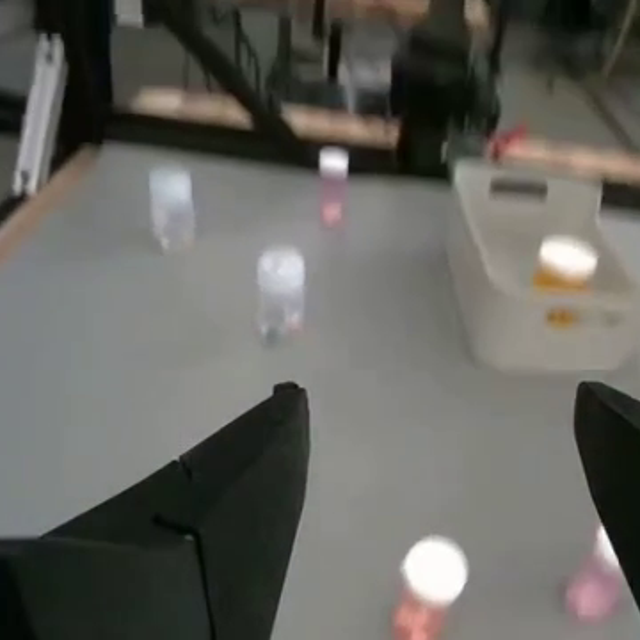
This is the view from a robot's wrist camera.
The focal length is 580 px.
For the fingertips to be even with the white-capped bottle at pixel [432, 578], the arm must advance 8 cm.
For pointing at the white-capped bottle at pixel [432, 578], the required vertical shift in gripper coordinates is down.
